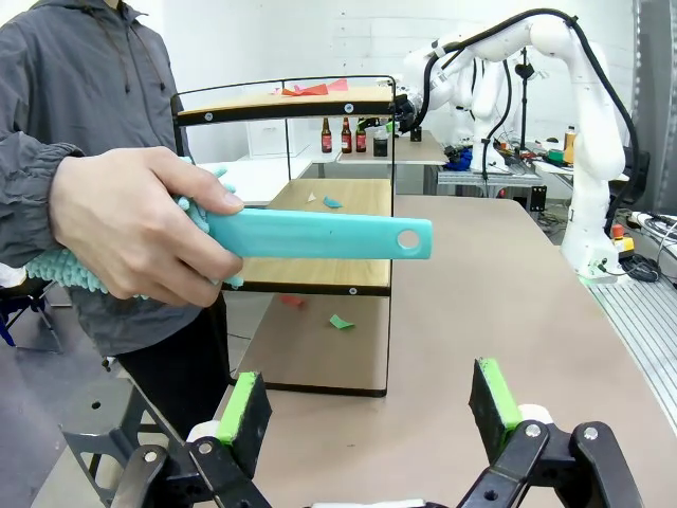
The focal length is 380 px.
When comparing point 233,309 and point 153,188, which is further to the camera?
point 233,309

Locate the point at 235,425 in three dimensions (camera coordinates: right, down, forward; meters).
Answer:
(-0.032, 0.049, 0.103)

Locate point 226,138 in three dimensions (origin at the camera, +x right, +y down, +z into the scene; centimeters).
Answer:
(-71.8, -75.8, 222.4)

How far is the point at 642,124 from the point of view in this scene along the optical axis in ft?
7.45

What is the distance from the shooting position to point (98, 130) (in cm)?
38.9

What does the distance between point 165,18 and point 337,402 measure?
195.5 centimetres

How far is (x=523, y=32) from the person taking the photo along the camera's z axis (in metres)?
0.74

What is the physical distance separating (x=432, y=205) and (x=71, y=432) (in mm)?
1262

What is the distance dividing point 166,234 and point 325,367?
0.36m

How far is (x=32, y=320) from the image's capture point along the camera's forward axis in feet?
5.92

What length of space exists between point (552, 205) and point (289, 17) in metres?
2.65

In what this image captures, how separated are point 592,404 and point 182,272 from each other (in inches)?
19.47

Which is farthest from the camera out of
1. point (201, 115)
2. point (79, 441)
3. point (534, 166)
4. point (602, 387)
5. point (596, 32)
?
point (596, 32)

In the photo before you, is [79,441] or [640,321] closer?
[640,321]

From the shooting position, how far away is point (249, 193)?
48.32 inches

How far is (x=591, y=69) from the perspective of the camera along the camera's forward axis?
68.4cm

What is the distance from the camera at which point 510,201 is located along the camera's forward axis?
3.591 feet

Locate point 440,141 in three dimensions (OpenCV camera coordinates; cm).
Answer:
(80.5, -98.5, 300.4)

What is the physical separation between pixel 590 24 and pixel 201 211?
3645mm

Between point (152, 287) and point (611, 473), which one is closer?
point (611, 473)

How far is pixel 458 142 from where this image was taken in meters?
2.65

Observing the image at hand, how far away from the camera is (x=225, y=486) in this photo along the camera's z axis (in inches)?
3.03

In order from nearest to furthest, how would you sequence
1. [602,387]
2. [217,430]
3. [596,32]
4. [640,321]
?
[217,430] → [602,387] → [640,321] → [596,32]
